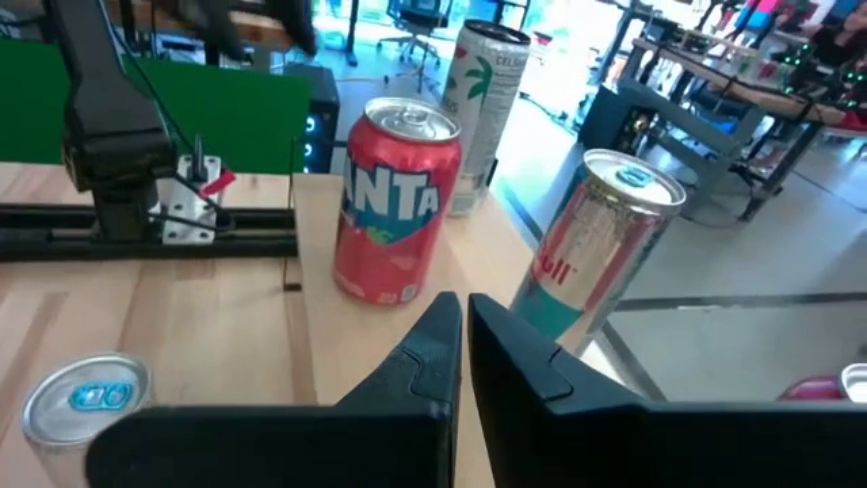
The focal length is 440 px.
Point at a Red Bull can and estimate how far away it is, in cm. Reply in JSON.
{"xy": [627, 198], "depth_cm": 19.9}
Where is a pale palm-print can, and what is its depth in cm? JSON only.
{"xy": [492, 48], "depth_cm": 31.2}
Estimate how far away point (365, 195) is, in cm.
23.7
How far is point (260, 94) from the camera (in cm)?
136.8
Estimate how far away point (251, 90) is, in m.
1.348
